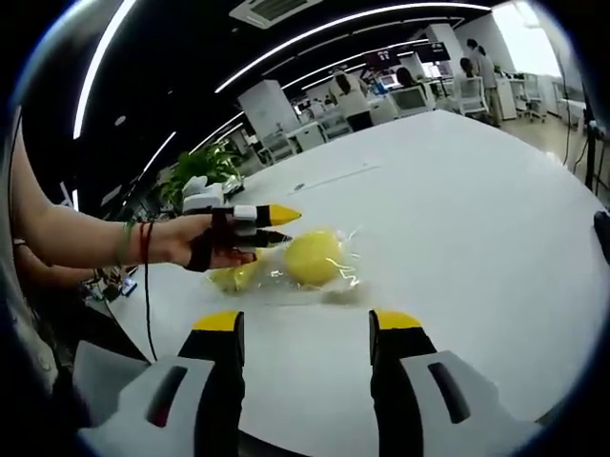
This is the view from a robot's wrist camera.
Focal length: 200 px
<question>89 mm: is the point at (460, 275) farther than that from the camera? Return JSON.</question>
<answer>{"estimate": true}</answer>
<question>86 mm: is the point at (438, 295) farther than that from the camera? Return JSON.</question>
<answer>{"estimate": true}</answer>
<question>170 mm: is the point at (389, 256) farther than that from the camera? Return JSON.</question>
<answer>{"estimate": true}</answer>
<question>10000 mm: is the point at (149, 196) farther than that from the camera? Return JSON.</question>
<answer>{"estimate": false}</answer>
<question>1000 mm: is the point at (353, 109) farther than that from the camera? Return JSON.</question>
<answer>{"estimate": true}</answer>
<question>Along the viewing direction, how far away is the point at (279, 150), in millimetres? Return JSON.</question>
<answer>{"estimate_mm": 3362}</answer>
